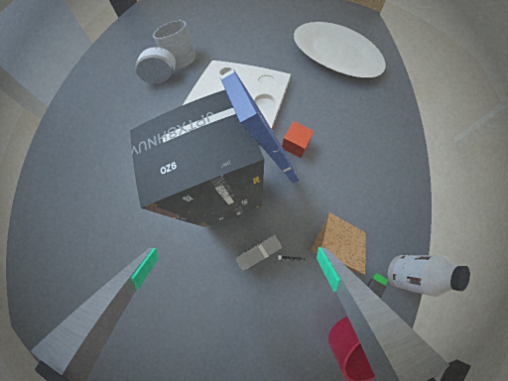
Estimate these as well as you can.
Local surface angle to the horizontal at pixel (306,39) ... 24 deg
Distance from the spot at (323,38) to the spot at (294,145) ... 36 centimetres
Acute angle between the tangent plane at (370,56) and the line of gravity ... 66 deg
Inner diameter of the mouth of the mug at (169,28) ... 7 centimetres
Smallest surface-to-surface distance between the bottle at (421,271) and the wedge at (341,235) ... 7 centimetres
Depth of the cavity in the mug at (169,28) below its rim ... 9 centimetres
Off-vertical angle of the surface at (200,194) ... 0 deg
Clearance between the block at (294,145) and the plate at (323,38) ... 17 centimetres
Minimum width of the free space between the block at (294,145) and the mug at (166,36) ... 29 centimetres
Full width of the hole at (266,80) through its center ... 3 centimetres
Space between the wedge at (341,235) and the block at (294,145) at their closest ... 9 centimetres
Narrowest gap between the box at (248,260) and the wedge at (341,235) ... 5 centimetres
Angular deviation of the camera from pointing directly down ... 14 deg
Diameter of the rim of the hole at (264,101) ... 4 centimetres
